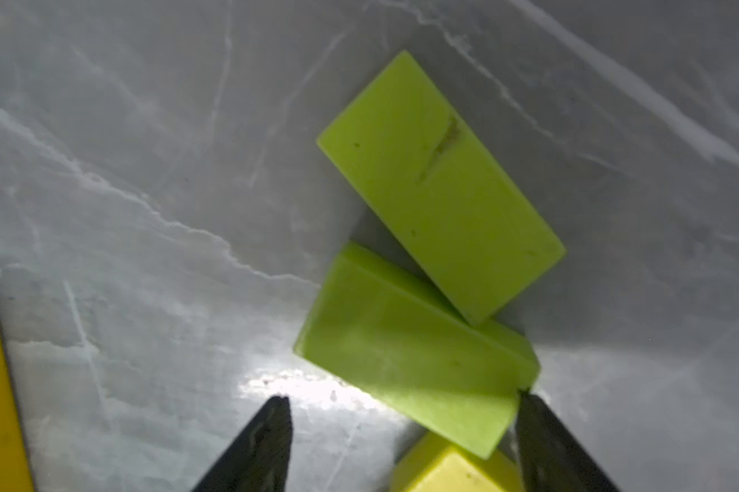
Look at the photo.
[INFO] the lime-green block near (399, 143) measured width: 3.0 centimeters.
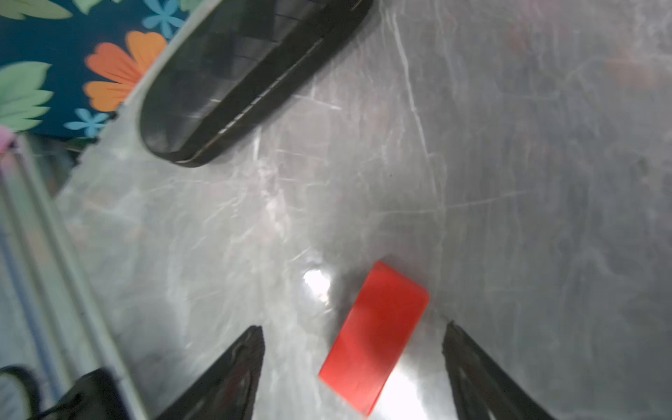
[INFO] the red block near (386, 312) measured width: 2.8 centimeters.
